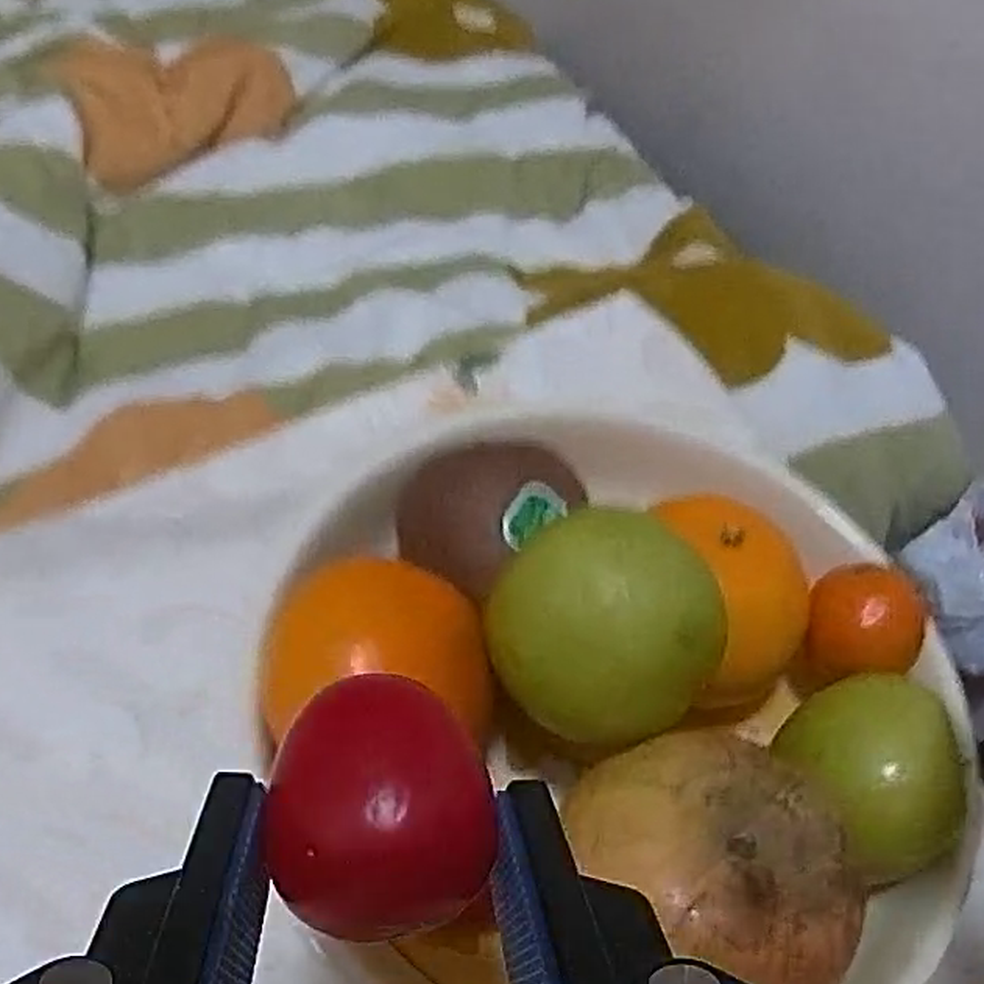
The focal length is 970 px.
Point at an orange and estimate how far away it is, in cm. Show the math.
Position in the image: (367, 615)
Opposite edges: (264, 649), (485, 649)
Apparent span = 485 - 264 = 221 px
Real span: about 4.8 cm
Depth = focal length * real span / apparent span = 970 * 4.8 / 221 = 21.1 cm
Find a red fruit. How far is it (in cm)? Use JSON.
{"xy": [384, 841], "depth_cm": 10.6}
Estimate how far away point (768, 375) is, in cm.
49.2
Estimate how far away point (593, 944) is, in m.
0.085
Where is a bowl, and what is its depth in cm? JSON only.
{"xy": [626, 460], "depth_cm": 28.4}
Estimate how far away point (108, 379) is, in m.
0.561
